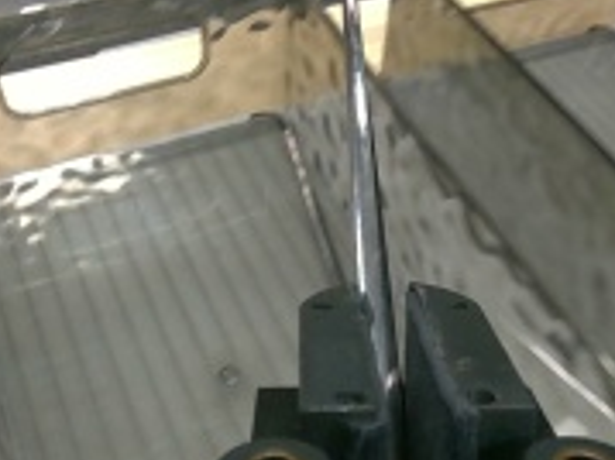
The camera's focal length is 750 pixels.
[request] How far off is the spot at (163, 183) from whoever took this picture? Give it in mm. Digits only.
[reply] 324
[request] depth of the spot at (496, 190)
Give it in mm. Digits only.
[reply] 301
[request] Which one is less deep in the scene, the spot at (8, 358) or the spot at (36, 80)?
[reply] spot at (8, 358)
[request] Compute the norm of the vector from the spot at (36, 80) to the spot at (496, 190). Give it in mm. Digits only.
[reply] 188
